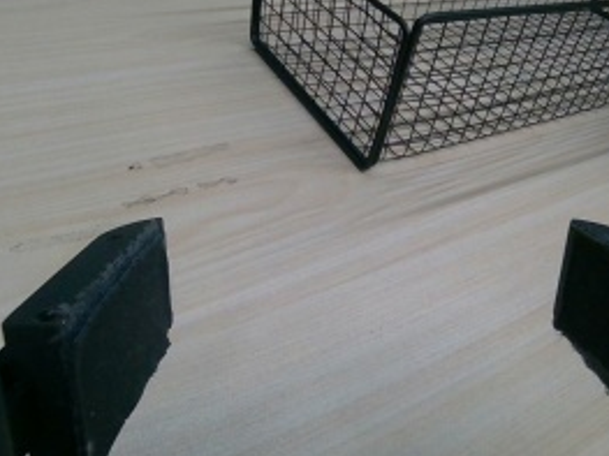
From the lens, the spot at column 297, row 431 is about 0.166 metres away.
The segment joining the spot at column 179, row 253 and the spot at column 177, row 396 has a length of 0.063 metres.
Going straight from the spot at column 360, row 165 to the spot at column 297, row 431 covers 0.143 metres.
